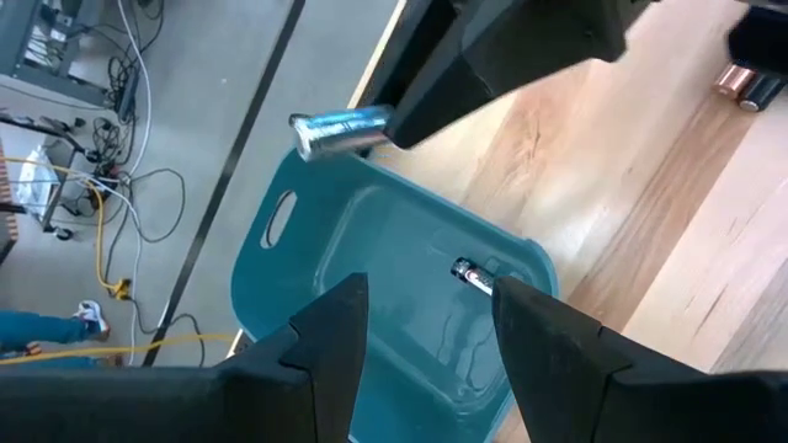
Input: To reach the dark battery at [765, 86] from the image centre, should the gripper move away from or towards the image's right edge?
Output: Towards.
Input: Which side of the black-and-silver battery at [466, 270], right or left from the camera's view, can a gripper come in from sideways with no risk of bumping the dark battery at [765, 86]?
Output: Left.
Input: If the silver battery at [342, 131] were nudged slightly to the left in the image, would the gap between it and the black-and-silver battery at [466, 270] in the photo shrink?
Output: No.
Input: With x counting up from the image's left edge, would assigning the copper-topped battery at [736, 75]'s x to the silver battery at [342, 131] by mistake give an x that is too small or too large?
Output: Too large.
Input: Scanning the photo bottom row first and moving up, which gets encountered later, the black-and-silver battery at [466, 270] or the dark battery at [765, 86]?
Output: The dark battery.
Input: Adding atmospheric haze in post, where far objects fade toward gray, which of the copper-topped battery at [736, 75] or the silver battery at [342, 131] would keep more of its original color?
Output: The silver battery.
